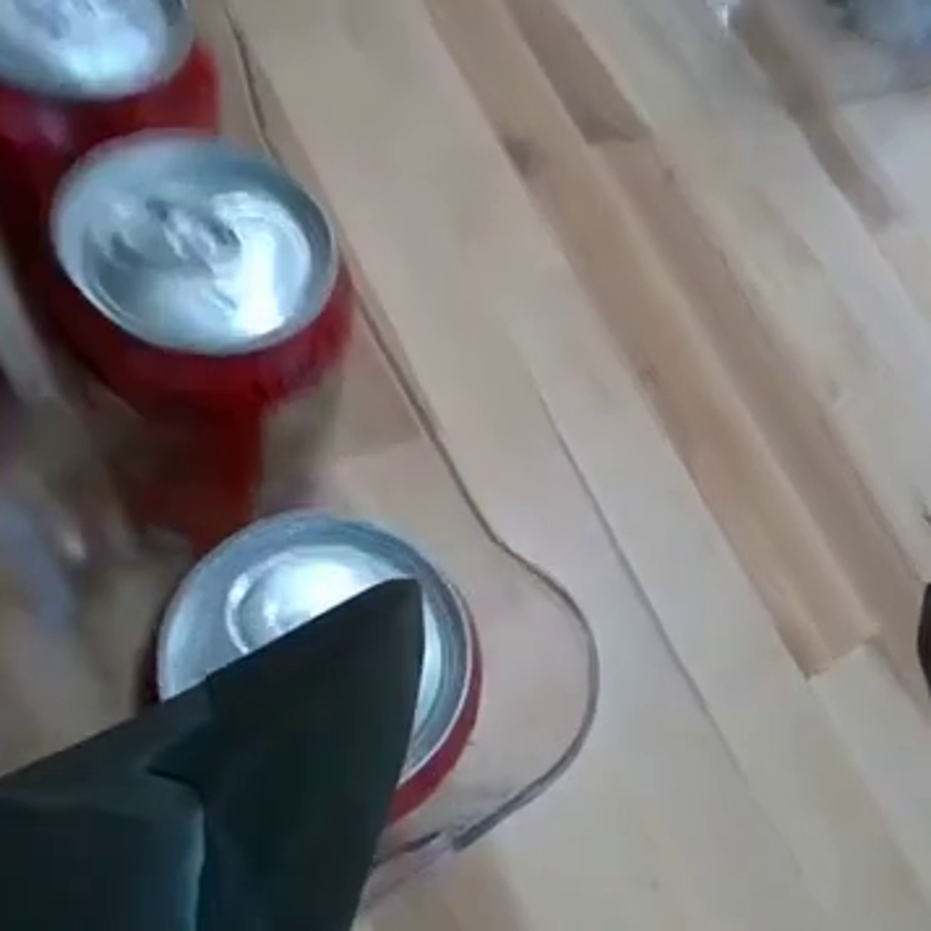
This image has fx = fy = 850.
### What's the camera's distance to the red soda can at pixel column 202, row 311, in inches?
Approximately 7 in

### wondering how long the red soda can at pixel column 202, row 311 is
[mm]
Approximately 80 mm

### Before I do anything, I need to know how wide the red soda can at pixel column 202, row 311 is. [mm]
Approximately 56 mm

